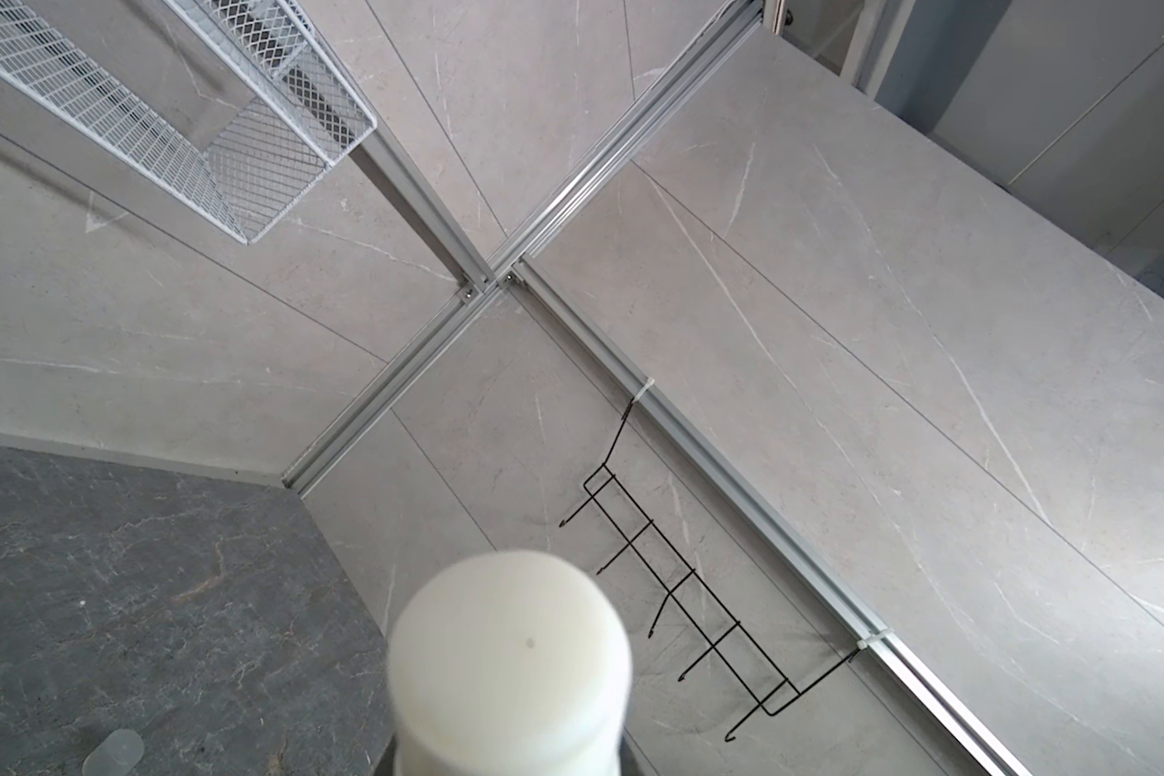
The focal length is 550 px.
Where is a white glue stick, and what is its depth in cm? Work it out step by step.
Location: (507, 638)
Edge pixels: (396, 756), (618, 756)
Size in the image = 618 − 396 = 222 px
Real size ≈ 2.2 cm
Distance = focal length × real size ÷ size in the image = 550 × 2.2 ÷ 222 = 5.5 cm
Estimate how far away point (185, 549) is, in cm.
57.2
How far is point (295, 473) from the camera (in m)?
0.871
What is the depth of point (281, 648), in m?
0.585
